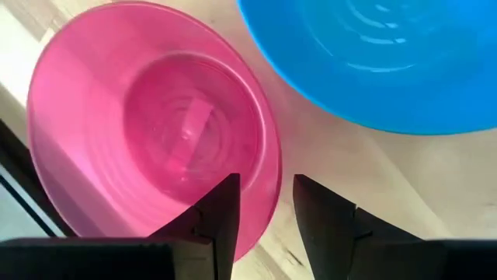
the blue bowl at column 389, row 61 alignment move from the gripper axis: 5.2 cm to the right, 5.1 cm up.
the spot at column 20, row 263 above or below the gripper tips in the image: Below.
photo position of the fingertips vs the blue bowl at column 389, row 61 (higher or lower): Lower.
